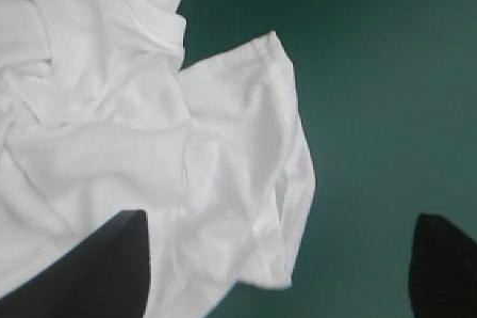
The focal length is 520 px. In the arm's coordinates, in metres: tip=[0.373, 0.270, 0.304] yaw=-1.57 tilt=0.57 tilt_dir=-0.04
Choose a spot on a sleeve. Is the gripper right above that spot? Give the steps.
Sleeve: pixel (244, 156)
Spot straight below the gripper: (265, 232)
Gap right in the image ≈ -0.015 m
Gap up in the image ≈ 0.047 m
Image right, in the arm's axes = (cos(yaw), sin(yaw)) = (cos(-1.57), sin(-1.57)) = (0.001, -1.000)
Image up, in the arm's axes = (-sin(yaw), cos(yaw)) = (1.000, 0.001)
Move = gap right * image right + gap up * image up = -0.015 * (0.001, -1.000) + 0.047 * (1.000, 0.001) = (0.047, 0.015) m
Goal = tip + move = (0.373, 0.270) + (0.047, 0.015) = (0.420, 0.285) m
Distance to move = sqrt(0.047^2 + 0.015^2) = 0.049 m
Lined up (within 0.02 m)? 0.049 >= 0.02, so no
